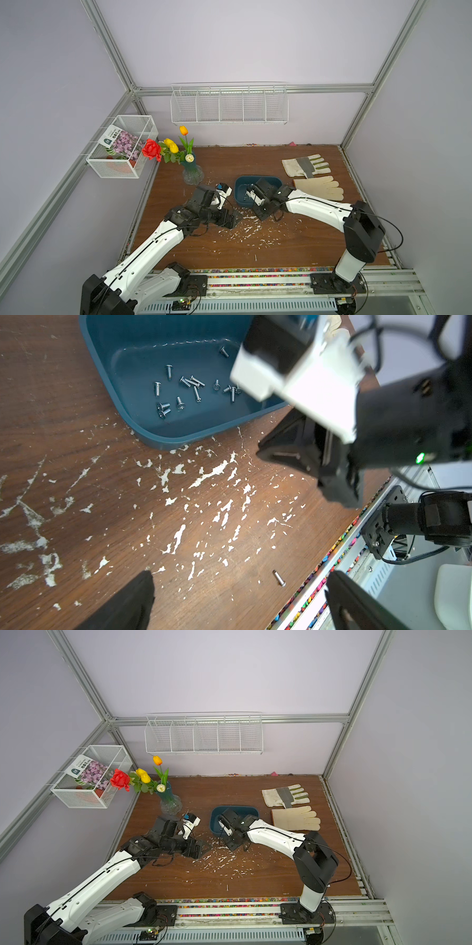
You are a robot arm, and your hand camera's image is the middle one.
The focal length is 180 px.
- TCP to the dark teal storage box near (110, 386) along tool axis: 12.2 cm
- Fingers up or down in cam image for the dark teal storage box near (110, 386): up
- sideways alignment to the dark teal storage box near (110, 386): left 11.7 cm
